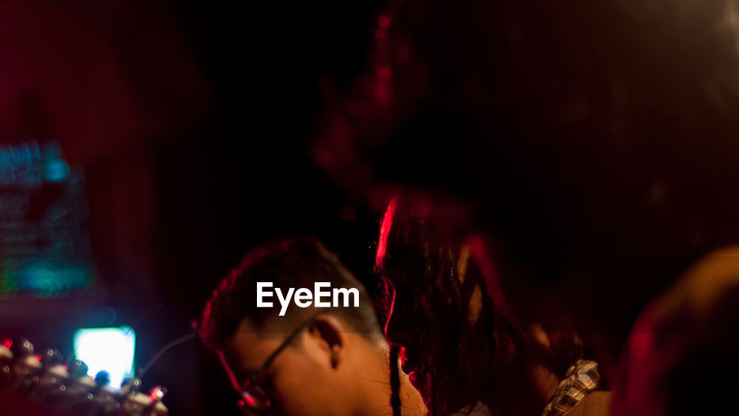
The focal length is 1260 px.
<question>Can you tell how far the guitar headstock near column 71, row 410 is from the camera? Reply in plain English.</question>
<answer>Its depth is about 926 mm.</answer>
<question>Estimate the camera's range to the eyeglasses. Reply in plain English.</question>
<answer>Around 1345 mm.</answer>
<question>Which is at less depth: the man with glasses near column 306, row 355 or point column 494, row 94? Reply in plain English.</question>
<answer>Point column 494, row 94, by the look of it.</answer>
